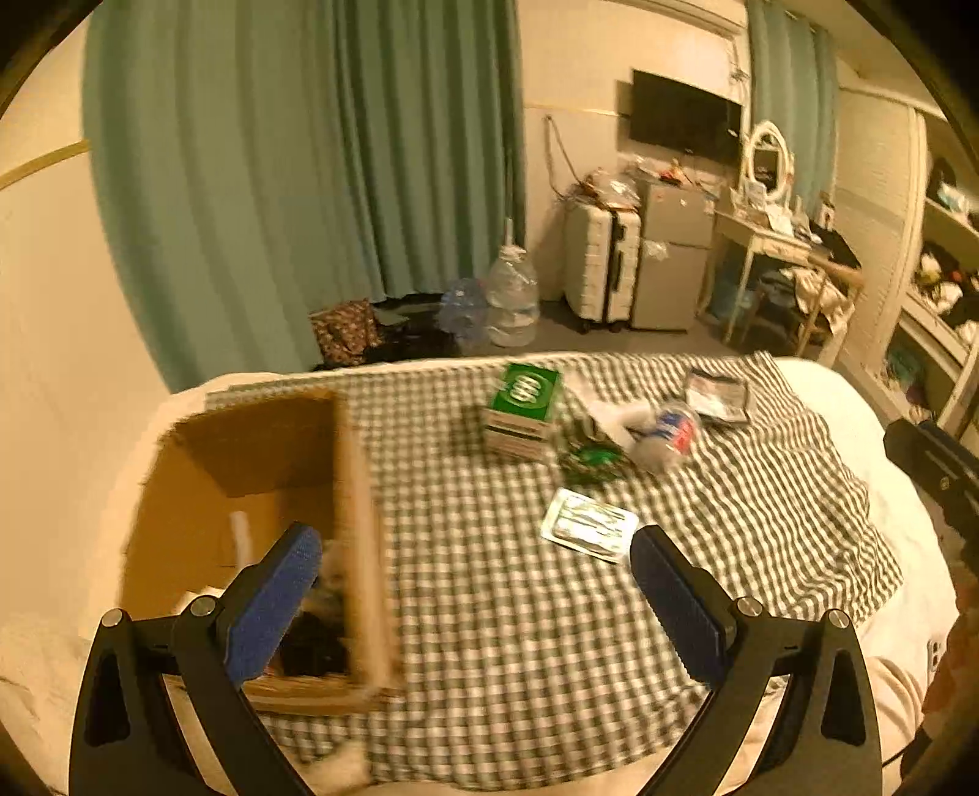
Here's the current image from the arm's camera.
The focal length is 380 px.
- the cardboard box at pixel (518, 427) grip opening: 7.0 centimeters
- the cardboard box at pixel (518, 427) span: 10.9 centimeters
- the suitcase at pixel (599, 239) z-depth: 146.4 centimeters
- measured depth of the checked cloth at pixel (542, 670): 27.4 centimeters
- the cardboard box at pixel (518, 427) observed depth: 41.6 centimeters
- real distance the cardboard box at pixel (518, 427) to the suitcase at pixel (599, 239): 140.9 centimeters
